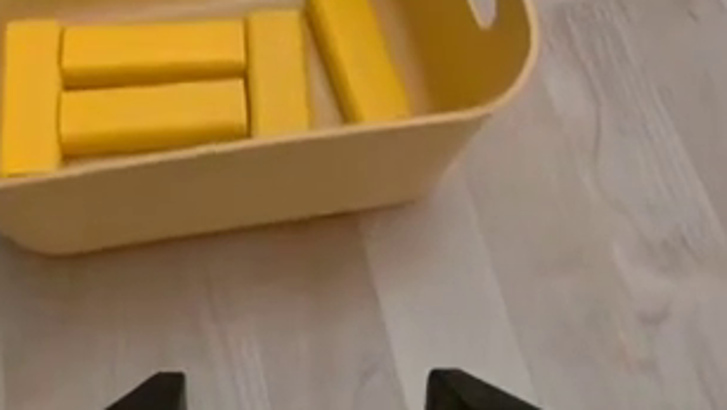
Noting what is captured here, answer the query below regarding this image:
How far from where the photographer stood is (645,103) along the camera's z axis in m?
0.346

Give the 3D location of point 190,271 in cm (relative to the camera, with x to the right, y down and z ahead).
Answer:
(-6.5, 2.5, 28.2)

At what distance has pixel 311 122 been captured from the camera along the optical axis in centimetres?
30.8

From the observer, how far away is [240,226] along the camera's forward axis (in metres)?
0.282

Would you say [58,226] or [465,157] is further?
[465,157]

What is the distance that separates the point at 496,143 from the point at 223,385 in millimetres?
149

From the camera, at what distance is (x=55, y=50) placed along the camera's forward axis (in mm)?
298

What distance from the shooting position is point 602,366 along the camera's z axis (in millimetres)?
287

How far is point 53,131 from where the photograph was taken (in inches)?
11.09

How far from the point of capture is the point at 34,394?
0.251 m

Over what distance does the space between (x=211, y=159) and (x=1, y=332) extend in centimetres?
11.2

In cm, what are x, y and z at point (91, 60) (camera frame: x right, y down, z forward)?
(-11.0, -5.8, 29.9)

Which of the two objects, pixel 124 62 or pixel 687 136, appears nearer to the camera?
pixel 124 62

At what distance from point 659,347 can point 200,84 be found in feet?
0.650

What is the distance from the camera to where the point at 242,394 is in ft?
0.861

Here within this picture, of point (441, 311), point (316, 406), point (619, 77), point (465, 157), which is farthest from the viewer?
point (619, 77)

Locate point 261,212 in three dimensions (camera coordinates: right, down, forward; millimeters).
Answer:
(-37, 3, 272)

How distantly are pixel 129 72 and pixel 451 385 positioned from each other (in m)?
0.239

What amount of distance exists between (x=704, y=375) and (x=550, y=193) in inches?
3.38

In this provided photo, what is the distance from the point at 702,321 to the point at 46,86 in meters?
0.264

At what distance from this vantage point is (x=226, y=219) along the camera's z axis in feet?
0.884

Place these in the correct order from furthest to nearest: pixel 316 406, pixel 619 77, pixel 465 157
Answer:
pixel 619 77 → pixel 465 157 → pixel 316 406
